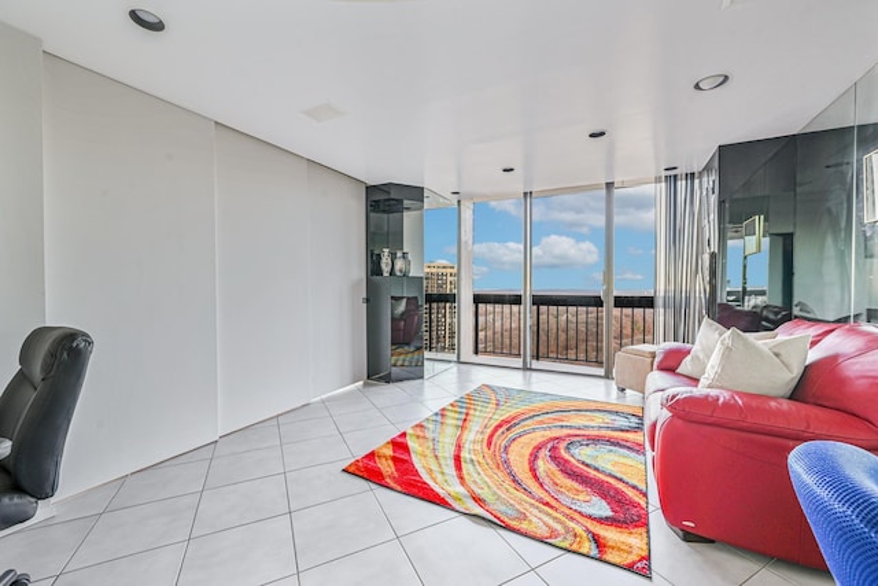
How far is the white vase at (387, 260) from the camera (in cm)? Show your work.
Opposite edges: (386, 248), (386, 276)
Real size ≈ 33.6 cm
Apparent size = 276 − 248 = 28 px
Focal length ≈ 370 px
Depth = focal length × real size ÷ apparent size = 370 × 33.6 ÷ 28 = 444.0 cm
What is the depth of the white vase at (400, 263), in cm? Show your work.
Opposite edges: (400, 250), (399, 276)
Real size ≈ 31.0 cm
Apparent size = √((400 − 399)² + (276 − 250)²) = 26 px
Depth = focal length × real size ÷ apparent size = 370 × 31.0 ÷ 26 = 441.2 cm
